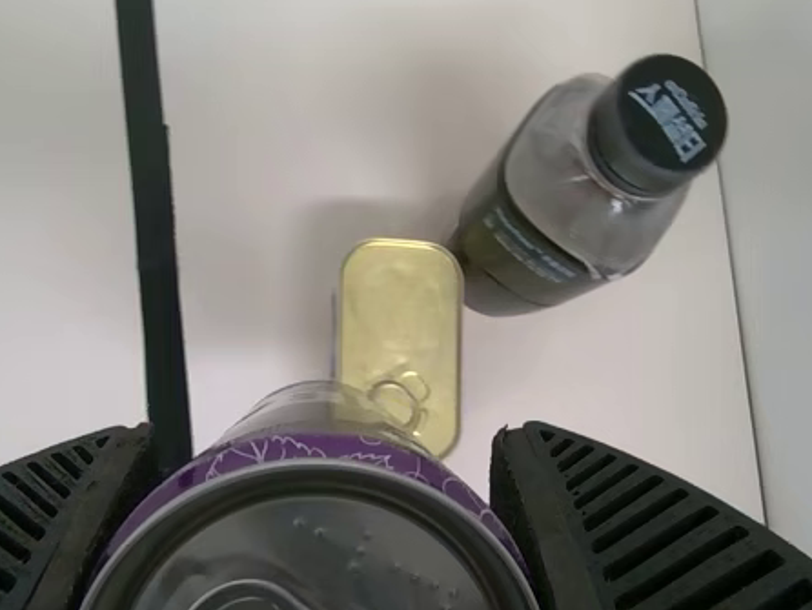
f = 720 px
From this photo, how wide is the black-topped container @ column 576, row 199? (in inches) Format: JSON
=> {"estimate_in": 2.5}
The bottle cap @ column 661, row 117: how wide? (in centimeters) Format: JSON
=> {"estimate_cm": 4.1}
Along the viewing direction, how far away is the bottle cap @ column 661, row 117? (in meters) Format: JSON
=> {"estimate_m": 0.214}
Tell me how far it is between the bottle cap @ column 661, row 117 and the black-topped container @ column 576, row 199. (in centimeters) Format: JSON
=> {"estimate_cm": 3.8}
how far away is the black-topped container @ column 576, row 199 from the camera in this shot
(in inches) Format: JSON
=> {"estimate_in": 9.6}
